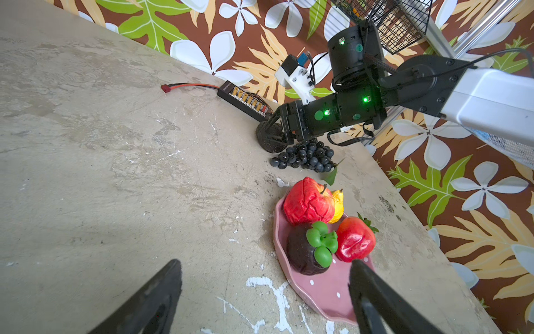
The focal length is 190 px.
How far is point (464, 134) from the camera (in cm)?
61.0
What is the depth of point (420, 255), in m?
0.474
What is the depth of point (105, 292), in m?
0.158
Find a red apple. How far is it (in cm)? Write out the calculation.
Pixel: (308, 204)
Edges: (284, 203), (333, 197)
Size in the image = √((333 - 284)² + (203 - 197)²) = 49 px
Real size ≈ 7.3 cm
Distance from the camera = focal length × real size / size in the image = 190 × 7.3 / 49 = 28.3 cm
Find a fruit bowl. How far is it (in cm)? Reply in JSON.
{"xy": [323, 289], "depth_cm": 25.7}
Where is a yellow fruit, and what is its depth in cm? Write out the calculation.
Pixel: (338, 194)
Edges: (335, 222), (339, 190)
Size in the image = √((339 - 335)² + (222 - 190)²) = 32 px
Real size ≈ 5.4 cm
Distance from the camera = focal length × real size / size in the image = 190 × 5.4 / 32 = 32.1 cm
